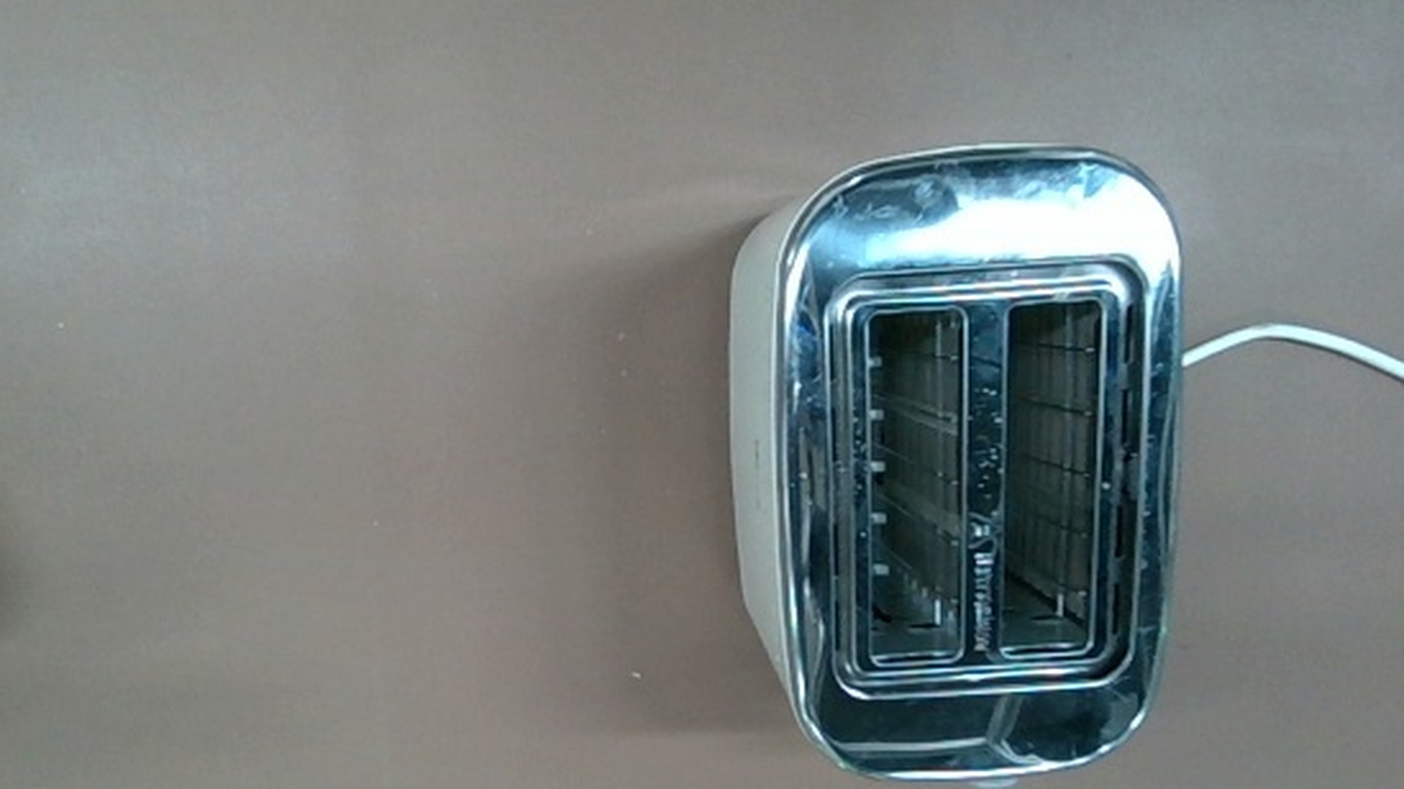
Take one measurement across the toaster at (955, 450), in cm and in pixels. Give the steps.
Real size ≈ 24.2 cm
Endpoints: (955, 152), (955, 777)
Apparent size = 777 - 152 = 625 px
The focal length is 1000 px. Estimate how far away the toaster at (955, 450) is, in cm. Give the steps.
Depth = focal length · real size / apparent size = 1000 · 24.2 / 625 = 38.7 cm
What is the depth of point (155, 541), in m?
0.567
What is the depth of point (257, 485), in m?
0.561
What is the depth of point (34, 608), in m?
0.575
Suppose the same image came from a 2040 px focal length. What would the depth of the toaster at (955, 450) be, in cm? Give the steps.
Depth = focal length · real size / apparent size = 2040 · 24.2 / 625 = 79.0 cm
